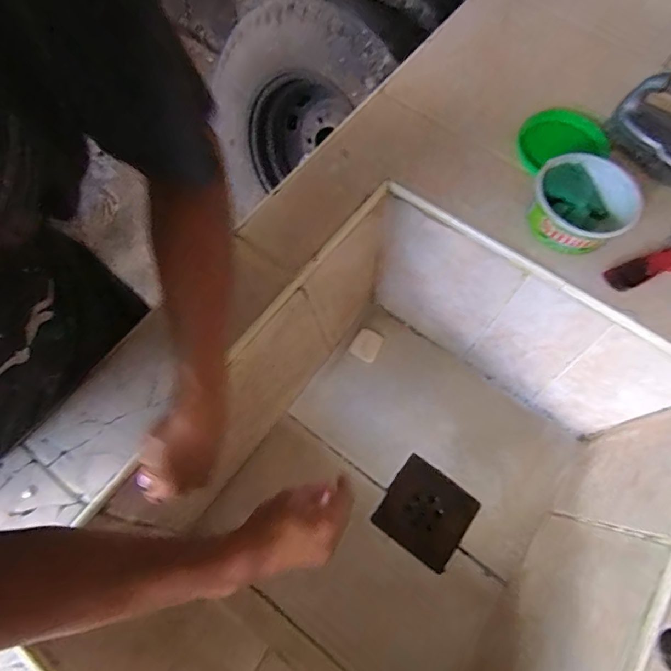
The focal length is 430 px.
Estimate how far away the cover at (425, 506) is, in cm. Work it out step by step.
Endpoints: (388, 486), (461, 540)
Real size ≈ 11.7 cm
Size in pixels = √((461 - 388)² + (540 - 486)²) = 91 px
Distance = focal length × real size / size in pixels = 430 × 11.7 / 91 = 55.3 cm
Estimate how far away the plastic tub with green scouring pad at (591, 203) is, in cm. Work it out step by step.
Endpoints: (529, 208), (643, 208)
Real size ≈ 13.2 cm
Size in pixels = 643 - 529 = 114 px
Distance = focal length × real size / size in pixels = 430 × 13.2 / 114 = 49.8 cm
